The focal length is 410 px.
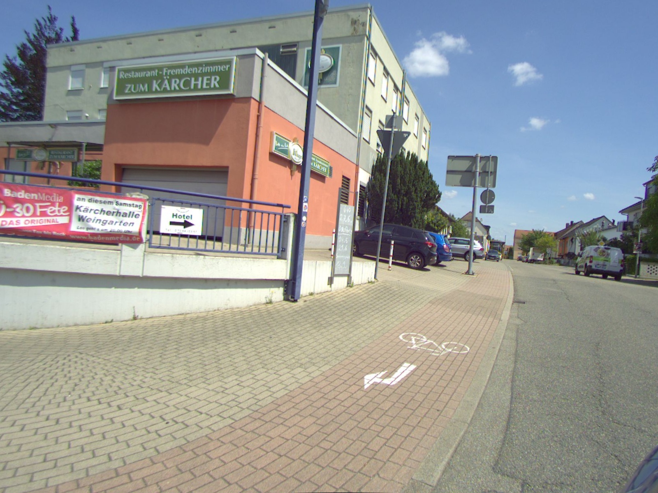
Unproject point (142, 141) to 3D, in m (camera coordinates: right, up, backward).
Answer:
(-5.76, 3.11, -12.79)

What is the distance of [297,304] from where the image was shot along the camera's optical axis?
7097mm

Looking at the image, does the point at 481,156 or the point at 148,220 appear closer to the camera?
the point at 148,220

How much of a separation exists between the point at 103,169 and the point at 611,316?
48.2ft

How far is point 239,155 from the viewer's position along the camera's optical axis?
11432mm

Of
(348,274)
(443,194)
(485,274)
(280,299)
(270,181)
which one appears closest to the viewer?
(280,299)

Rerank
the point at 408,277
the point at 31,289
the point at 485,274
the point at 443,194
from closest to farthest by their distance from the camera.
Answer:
the point at 31,289, the point at 408,277, the point at 485,274, the point at 443,194

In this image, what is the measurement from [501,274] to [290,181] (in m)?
9.66

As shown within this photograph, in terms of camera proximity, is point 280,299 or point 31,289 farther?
point 280,299

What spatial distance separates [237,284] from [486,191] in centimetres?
1274

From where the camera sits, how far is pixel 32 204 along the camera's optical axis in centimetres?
592

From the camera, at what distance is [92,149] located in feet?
57.0

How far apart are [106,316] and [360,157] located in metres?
15.1

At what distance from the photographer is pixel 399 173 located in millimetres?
19789

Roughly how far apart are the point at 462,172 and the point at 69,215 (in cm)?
1447

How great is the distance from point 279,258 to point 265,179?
557 cm

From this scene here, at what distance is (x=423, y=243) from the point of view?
1482cm

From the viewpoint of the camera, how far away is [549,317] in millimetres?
8226

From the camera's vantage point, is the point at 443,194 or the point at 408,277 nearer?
the point at 408,277

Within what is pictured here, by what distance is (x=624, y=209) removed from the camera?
5404 centimetres

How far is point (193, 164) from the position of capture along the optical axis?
39.3 ft

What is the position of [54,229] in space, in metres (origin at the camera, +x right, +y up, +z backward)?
(-3.87, 0.24, -5.89)

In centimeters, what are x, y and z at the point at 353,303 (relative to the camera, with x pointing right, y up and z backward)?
(46, -99, -740)
